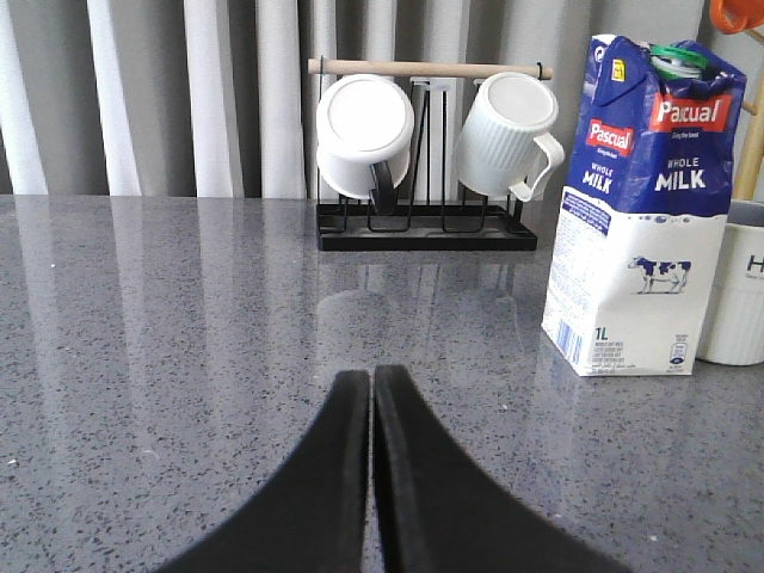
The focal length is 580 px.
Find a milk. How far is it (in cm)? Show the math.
Pixel: (639, 215)
Opposite edges: (616, 375), (672, 43)
Size in pixels = sqrt((672 - 616)^2 + (375 - 43)^2) = 337 px
Real size ≈ 19.4 cm
Depth = focal length * real size / size in pixels = 580 * 19.4 / 337 = 33.4 cm
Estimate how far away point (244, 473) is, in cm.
27.7
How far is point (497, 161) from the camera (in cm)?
55.5
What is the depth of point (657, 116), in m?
0.31
